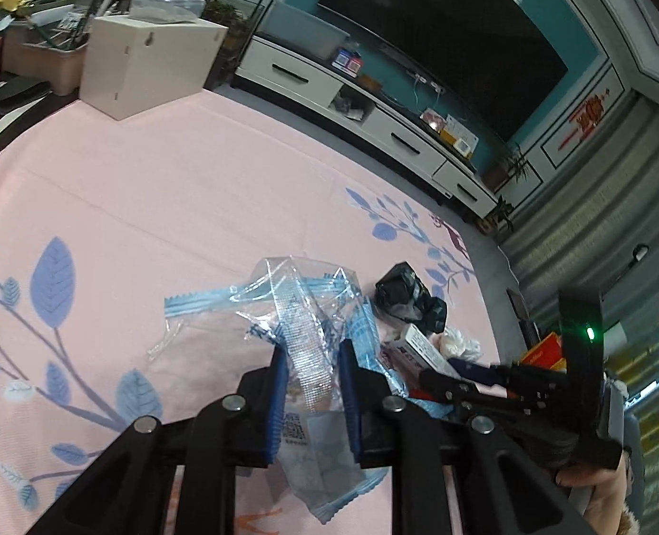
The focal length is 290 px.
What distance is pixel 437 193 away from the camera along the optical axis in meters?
2.021

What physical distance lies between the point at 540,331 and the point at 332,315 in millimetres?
2433

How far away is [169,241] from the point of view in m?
0.204

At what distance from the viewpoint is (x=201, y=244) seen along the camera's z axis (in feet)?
0.725

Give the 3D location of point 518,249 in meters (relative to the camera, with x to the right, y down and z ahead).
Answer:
(1.783, -0.180, 2.338)

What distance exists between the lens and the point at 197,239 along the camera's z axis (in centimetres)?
22.1

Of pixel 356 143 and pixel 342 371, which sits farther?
pixel 356 143

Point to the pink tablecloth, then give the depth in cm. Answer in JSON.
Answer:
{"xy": [157, 198], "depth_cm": 22.0}

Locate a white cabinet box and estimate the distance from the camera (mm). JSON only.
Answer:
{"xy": [148, 65], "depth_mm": 228}

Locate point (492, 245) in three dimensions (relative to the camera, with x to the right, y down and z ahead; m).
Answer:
(1.476, -0.204, 2.345)

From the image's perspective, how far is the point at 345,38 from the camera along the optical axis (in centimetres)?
135.6

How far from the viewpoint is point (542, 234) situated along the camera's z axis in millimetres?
2117

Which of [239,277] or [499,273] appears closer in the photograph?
[239,277]

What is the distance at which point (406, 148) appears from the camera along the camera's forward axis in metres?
1.775

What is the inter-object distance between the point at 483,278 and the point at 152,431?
198.9 centimetres

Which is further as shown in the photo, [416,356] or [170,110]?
[170,110]

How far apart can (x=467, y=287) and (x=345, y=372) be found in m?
0.417

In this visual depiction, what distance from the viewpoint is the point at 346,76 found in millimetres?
1472

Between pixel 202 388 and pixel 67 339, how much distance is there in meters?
0.095
